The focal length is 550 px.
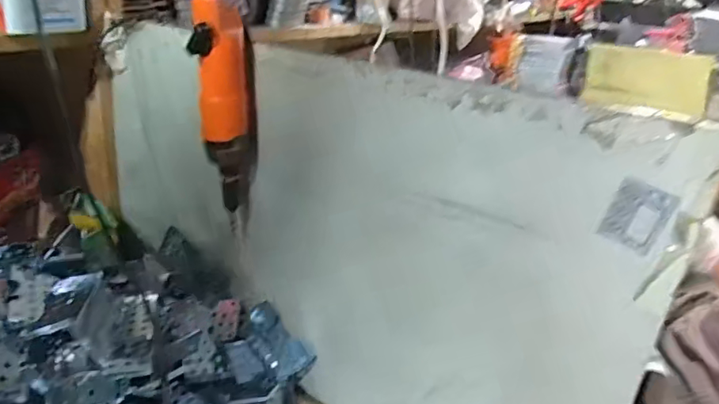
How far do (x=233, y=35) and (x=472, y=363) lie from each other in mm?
322

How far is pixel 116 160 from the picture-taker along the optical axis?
0.640m

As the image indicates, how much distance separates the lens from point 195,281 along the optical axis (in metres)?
0.586

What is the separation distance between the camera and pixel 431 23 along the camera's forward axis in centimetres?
120.5

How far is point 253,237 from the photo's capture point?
528mm

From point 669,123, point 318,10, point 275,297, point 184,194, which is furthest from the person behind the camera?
point 318,10

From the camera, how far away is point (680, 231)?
314mm

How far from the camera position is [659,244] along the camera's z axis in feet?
1.059

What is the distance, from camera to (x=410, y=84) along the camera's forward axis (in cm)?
39.3

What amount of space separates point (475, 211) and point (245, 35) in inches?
9.48

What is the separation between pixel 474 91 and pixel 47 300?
35.7 cm

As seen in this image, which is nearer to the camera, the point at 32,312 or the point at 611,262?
the point at 611,262

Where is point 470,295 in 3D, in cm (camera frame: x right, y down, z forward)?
(8.0, 6.8, 41.2)

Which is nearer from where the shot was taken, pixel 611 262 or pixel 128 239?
pixel 611 262

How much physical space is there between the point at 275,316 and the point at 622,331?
31.8 cm

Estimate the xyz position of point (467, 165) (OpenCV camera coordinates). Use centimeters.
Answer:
(7.2, -2.4, 38.2)

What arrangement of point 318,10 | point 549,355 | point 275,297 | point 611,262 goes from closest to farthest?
point 611,262, point 549,355, point 275,297, point 318,10

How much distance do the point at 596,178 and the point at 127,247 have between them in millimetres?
527

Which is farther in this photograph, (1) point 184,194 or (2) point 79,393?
(1) point 184,194

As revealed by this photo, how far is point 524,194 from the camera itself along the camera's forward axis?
36.6 centimetres

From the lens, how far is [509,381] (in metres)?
0.411

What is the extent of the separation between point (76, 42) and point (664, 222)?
0.579 m

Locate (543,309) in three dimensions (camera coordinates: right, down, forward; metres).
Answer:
(0.123, 0.072, 0.384)
